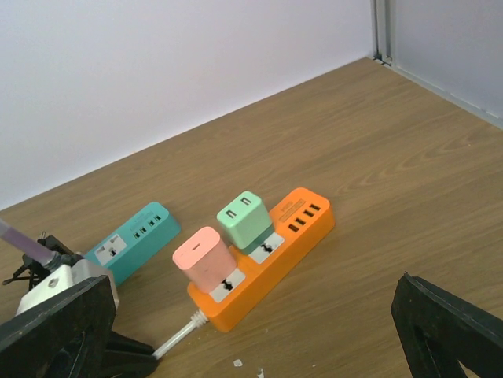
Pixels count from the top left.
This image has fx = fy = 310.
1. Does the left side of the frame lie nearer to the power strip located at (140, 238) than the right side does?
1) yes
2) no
1) yes
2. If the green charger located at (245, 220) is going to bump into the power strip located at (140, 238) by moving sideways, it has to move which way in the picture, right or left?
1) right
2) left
2) left
